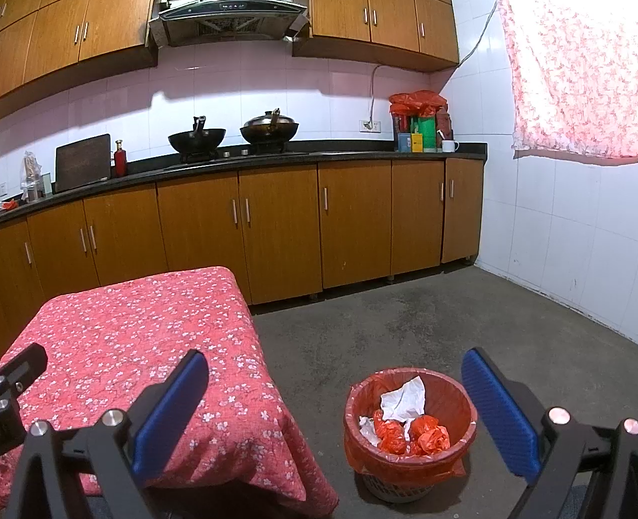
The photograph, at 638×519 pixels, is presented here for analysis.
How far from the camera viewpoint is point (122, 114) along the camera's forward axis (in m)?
1.467

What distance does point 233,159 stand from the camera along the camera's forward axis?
1.314 meters

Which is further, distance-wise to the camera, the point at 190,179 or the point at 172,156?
the point at 172,156

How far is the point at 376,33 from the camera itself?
1489 mm

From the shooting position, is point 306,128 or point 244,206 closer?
point 244,206

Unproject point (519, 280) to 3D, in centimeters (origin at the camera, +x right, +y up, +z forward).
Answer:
(125.6, -12.5, 162.8)

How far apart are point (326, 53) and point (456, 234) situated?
1.472 m

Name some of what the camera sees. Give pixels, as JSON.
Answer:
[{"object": "brightly backlit floral curtain", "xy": [608, 51]}, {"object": "lined bin", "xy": [458, 434]}, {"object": "steel range hood", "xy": [231, 4]}]

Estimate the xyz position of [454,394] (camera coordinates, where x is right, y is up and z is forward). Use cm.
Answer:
(30.6, -30.8, 60.4)

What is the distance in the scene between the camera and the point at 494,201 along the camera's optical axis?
1746 millimetres

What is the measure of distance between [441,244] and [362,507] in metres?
1.584

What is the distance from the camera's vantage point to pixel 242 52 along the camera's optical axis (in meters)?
1.614

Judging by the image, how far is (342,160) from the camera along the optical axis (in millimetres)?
1461

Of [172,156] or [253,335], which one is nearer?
[253,335]

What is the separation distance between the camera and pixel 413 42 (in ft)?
5.166

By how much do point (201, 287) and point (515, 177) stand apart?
5.899 feet

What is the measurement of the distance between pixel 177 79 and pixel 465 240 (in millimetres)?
2141

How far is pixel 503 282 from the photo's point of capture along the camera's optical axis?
1693 millimetres
